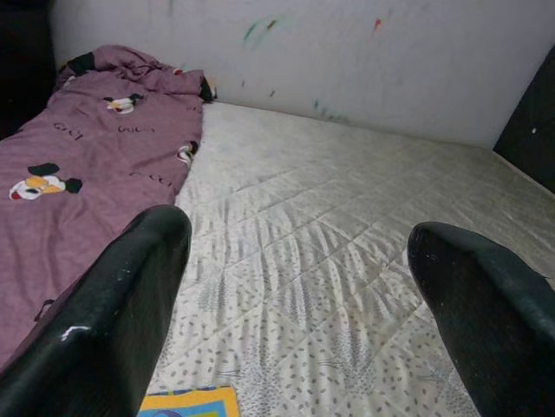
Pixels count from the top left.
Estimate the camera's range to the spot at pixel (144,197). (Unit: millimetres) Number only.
701
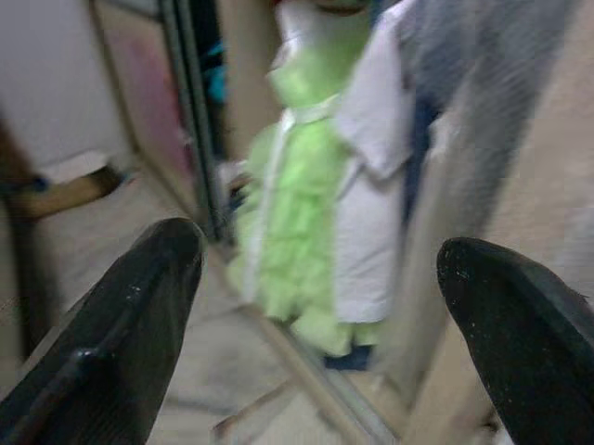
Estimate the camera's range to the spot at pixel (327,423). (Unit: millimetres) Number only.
859
